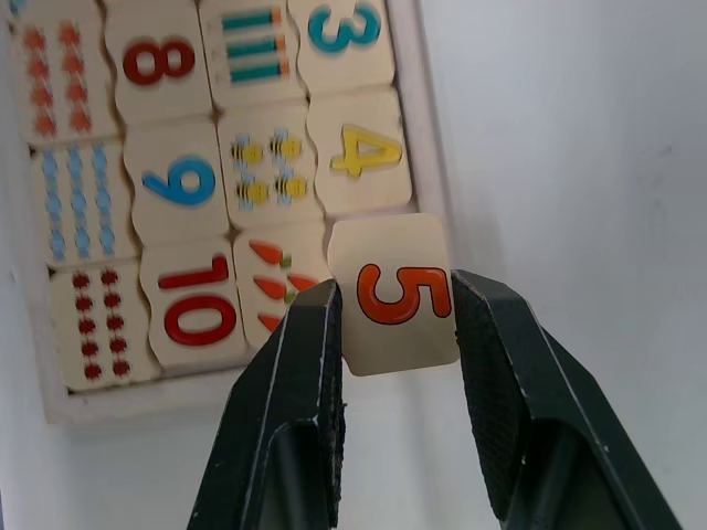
Depth to point 210,240, please.
Around 12.8 cm
Judging from the image, how far is point 210,240 from point 55,169?
Around 5.1 cm
I need to know: is point 472,349 nearer the camera than point 679,207 is? (Y/N)
Y
Estimate the camera's range to point 263,130.
Around 12.7 cm
Point 81,325 to point 472,349, how far?
Around 11.4 cm
Where along the depth axis is point 81,325, counting from the camera?
Around 12.9 cm
In this image, which is closer: point 339,289 or point 55,169?
Point 339,289
